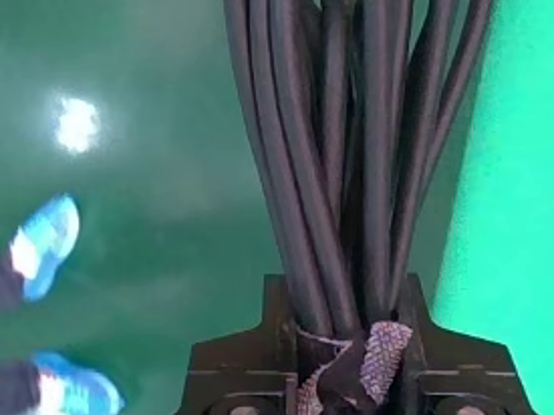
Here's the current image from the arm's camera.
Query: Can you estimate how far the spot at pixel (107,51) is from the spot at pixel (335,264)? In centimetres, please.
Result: 139.4 cm
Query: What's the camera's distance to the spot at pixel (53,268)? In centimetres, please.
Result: 160.4 cm
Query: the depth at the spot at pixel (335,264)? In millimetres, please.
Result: 142 mm
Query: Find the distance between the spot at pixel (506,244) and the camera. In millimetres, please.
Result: 392 mm
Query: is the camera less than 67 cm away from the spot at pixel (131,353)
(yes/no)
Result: no
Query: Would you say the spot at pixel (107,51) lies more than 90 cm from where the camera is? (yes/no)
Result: yes
